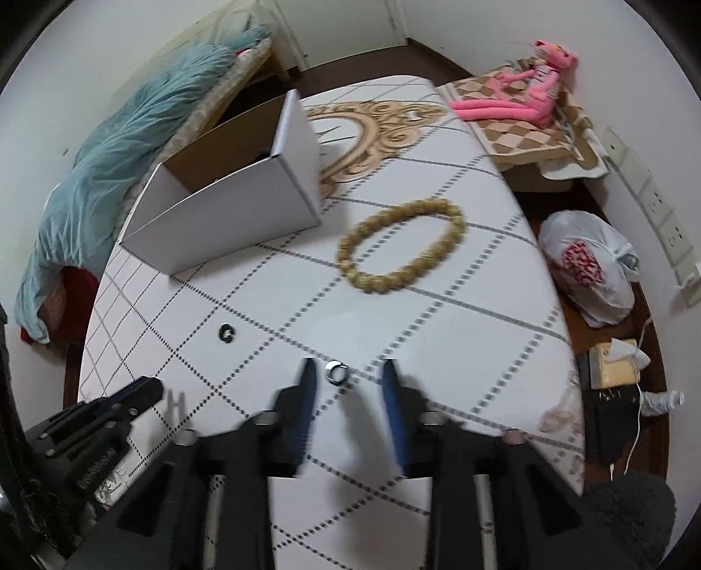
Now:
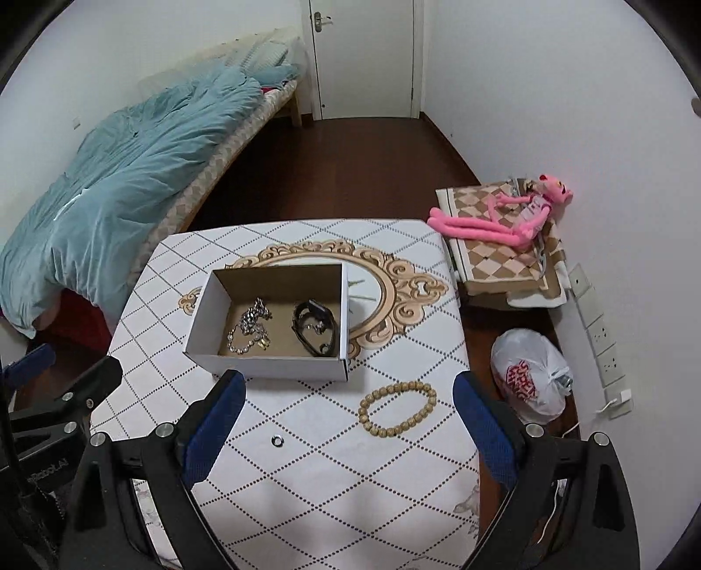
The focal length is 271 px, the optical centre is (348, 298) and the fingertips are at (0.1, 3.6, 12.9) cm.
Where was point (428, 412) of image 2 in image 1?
[456, 241]
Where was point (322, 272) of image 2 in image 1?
[266, 111]
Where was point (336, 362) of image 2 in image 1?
[271, 165]
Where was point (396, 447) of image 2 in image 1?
[409, 308]
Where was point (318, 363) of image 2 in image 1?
[251, 177]
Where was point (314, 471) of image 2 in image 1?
[276, 370]
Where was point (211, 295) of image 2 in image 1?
[158, 184]
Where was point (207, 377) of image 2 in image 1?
[165, 283]
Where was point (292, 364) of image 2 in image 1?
[221, 197]
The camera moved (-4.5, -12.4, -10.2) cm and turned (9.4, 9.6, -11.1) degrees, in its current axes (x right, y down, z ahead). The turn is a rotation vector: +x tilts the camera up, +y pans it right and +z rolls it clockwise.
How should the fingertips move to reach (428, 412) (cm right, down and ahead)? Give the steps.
Match in image 1: (456, 241)
Lens distortion: too large to triangulate
Depth: about 27.4 cm
Right of the camera: about 8.8 cm
Down from the camera: about 12.7 cm
From the fingertips = (right, down, depth) - fingertips = (8.8, 12.7, 27.4) - (0.1, 3.6, 12.9) = (8.7, 9.1, 14.5) cm
Would closing now pinch that exact spot? no
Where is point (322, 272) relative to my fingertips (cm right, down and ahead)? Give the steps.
Match in image 1: (266, 111)
Lens distortion: too large to triangulate
Depth: about 32.2 cm
Right of the camera = (x - centre x) * depth / focal length = (322 - 348) * 32.2 / 271 = -3.1 cm
Down from the camera = (y - centre y) * depth / focal length = (272 - 298) * 32.2 / 271 = -3.1 cm
From the fingertips = (right, down, depth) - fingertips = (-3.1, -3.1, 32.2) - (0.1, 3.6, 12.9) = (-3.2, -6.7, 19.3) cm
Would closing now pinch that exact spot? no
